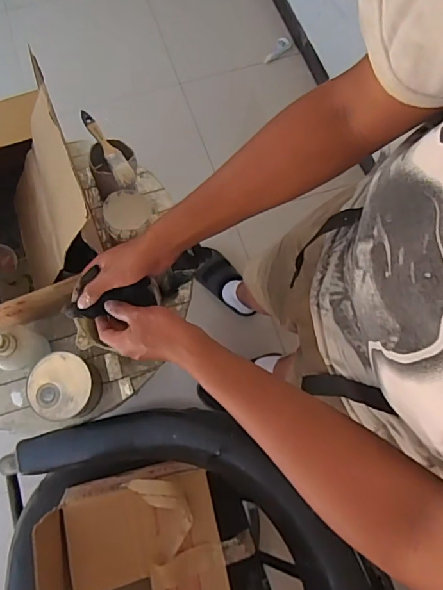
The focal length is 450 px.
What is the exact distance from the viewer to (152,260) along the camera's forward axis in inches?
21.48

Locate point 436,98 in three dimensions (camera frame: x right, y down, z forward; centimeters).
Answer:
(16.0, -15.2, 34.8)

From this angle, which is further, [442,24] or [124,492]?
[124,492]

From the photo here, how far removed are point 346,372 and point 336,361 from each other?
0.066 feet

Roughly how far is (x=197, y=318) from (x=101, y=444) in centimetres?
79.2

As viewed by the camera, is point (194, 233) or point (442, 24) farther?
point (194, 233)

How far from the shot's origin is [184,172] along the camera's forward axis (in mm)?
1978

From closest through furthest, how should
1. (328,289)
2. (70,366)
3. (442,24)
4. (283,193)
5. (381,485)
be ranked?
1. (442,24)
2. (381,485)
3. (283,193)
4. (328,289)
5. (70,366)

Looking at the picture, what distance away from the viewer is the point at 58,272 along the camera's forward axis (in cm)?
69.6

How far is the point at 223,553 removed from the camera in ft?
2.690

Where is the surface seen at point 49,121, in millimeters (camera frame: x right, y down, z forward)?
(-242, -246, 580)

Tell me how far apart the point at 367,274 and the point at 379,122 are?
0.462ft

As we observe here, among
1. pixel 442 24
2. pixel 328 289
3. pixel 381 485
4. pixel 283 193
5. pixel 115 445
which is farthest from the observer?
pixel 115 445

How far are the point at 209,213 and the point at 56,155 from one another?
0.816 ft

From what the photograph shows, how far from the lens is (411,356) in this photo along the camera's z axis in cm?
35.0

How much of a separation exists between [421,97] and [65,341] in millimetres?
720

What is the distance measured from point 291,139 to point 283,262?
0.314m

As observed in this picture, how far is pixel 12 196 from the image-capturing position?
2.863 ft

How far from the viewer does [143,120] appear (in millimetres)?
1808

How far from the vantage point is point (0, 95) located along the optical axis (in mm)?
1924

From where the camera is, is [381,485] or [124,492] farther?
[124,492]

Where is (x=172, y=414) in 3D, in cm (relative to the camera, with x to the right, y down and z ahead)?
(-8.7, 18.5, 78.7)

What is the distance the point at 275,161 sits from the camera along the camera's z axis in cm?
45.3
